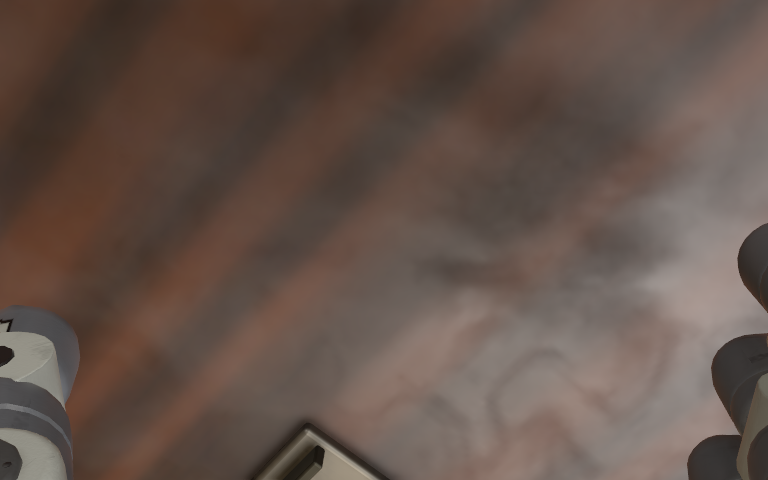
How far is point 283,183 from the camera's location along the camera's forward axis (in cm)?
19.3

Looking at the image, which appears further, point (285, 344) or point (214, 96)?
point (285, 344)

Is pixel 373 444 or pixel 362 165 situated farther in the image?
pixel 373 444

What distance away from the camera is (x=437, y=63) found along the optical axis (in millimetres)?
181

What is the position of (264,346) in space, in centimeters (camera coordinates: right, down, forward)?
(-4.1, 3.7, 21.2)

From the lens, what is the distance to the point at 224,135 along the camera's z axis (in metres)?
0.189

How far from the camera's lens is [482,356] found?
0.212m

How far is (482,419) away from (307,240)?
0.298 feet

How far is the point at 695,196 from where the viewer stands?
0.193 metres

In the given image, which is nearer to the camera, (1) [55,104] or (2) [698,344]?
(1) [55,104]

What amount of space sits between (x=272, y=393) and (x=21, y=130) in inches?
4.63

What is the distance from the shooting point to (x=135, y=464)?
0.753ft

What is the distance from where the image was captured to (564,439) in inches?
8.77

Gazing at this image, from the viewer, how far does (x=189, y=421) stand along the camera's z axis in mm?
223

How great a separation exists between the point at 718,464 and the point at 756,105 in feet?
0.342

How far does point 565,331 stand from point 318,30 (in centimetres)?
12.6

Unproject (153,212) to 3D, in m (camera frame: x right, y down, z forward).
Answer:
(-0.074, -0.009, 0.197)

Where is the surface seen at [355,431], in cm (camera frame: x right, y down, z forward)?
(-1.0, 7.0, 22.3)

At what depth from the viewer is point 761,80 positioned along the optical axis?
18.1 centimetres

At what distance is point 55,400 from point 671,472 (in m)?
0.208

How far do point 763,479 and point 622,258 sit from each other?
94 millimetres
